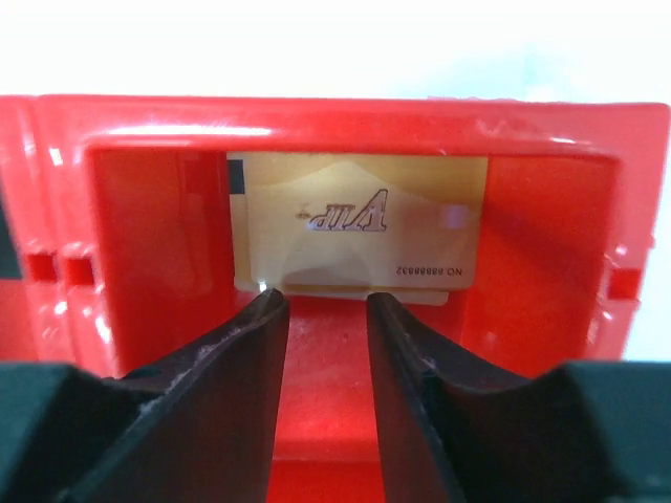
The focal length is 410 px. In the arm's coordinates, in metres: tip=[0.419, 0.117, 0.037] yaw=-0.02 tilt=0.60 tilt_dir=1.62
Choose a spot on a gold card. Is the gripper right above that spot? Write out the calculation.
Gold card: pixel (348, 225)
Spot straight below the gripper: (327, 289)
Gap right in the image ≈ 0.007 m
Gap up in the image ≈ 0.026 m
Image right, in the arm's axes = (cos(yaw), sin(yaw)) = (cos(-0.02), sin(-0.02)) = (1.000, -0.020)
Image up, in the arm's axes = (-sin(yaw), cos(yaw)) = (0.020, 1.000)
Move = gap right × image right + gap up × image up = 0.007 × (1.000, -0.020) + 0.026 × (0.020, 1.000) = (0.008, 0.026) m
New position = tip + move = (0.419, 0.117) + (0.008, 0.026) = (0.427, 0.143) m
Distance to move = √(0.008² + 0.026²) = 0.027 m
Lined up (within 0.02 m)? 0.027 ≥ 0.02, so no
